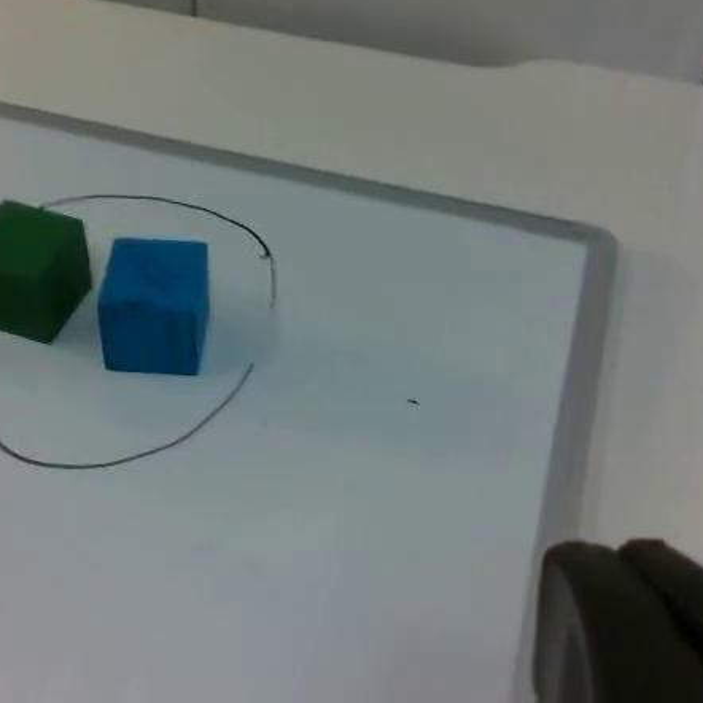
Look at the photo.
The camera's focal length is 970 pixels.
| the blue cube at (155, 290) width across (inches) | 2.1 |
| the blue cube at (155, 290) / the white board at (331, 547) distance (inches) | 5.8 |
